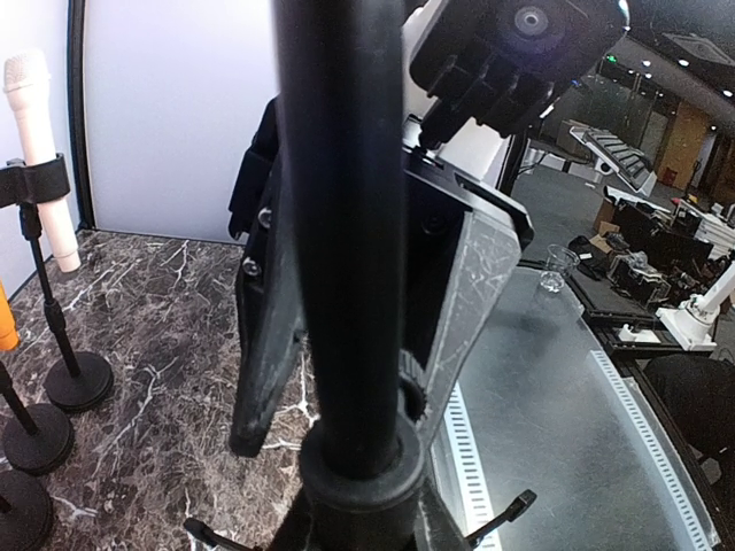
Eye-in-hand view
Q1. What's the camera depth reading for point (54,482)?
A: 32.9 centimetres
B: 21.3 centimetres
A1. A: 32.9 centimetres

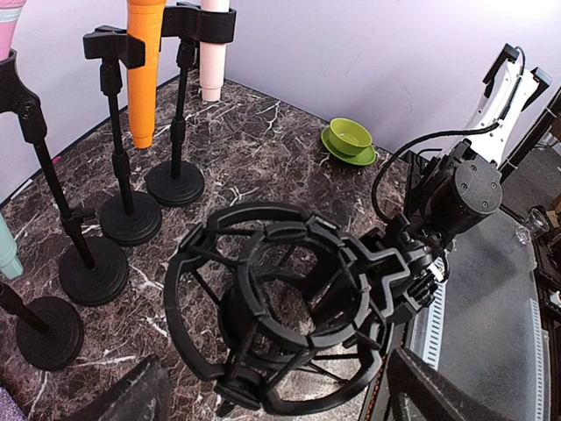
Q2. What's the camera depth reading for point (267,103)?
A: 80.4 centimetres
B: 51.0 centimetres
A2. A: 80.4 centimetres

